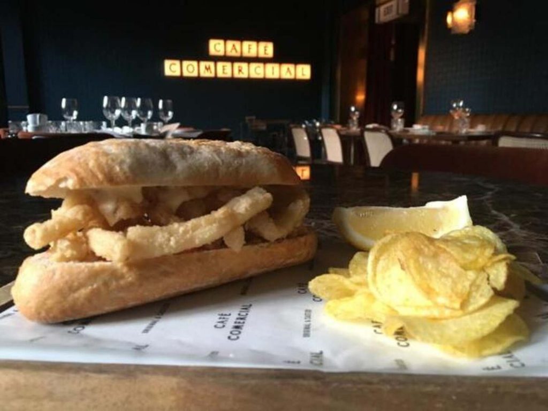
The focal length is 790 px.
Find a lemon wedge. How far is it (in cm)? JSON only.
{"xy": [401, 221], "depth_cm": 51.0}
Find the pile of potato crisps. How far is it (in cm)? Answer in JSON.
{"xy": [433, 290], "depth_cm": 37.2}
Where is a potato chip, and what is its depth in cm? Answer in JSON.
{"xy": [455, 324], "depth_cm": 35.9}
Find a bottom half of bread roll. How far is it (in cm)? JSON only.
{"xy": [143, 277], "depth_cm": 41.0}
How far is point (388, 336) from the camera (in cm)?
37.4
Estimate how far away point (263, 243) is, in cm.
46.3
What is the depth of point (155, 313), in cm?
40.7
